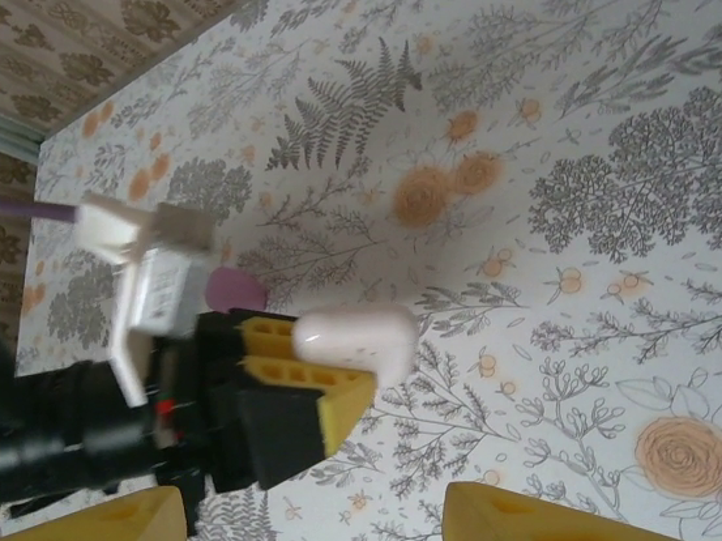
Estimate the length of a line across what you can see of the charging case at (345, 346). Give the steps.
Physical span: about 5.7 cm
Edges: (293, 346), (417, 346)
Apparent span = 417 - 293 = 124 px
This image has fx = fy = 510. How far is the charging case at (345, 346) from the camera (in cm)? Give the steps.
Depth = focal length * physical span / apparent span = 510 * 5.7 / 124 = 23.4 cm
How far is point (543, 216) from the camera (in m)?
0.312
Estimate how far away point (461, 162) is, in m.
0.351
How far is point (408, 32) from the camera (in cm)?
39.7
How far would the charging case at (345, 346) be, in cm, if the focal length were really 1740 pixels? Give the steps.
Depth = focal length * physical span / apparent span = 1740 * 5.7 / 124 = 80.0 cm
